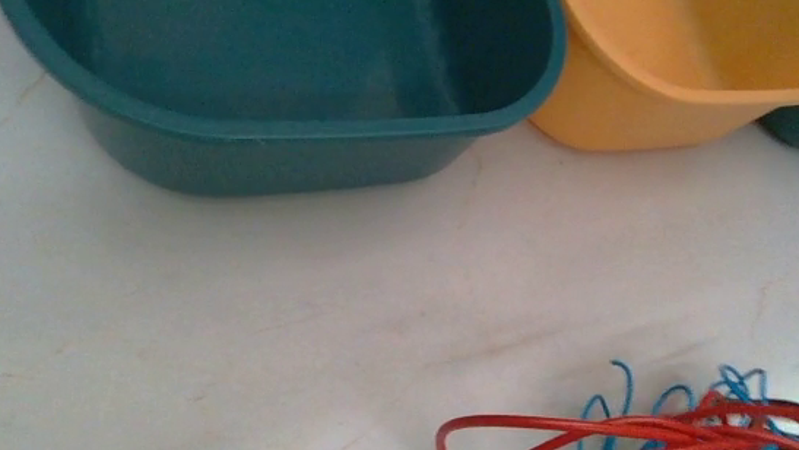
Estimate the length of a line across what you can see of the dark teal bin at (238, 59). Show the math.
Real span: about 14.7 cm
Edges: (41, 61), (561, 61)
Span in the image = 561 - 41 = 520 px
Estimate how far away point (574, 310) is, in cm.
24.3
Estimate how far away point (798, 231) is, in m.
0.315
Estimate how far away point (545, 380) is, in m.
0.227
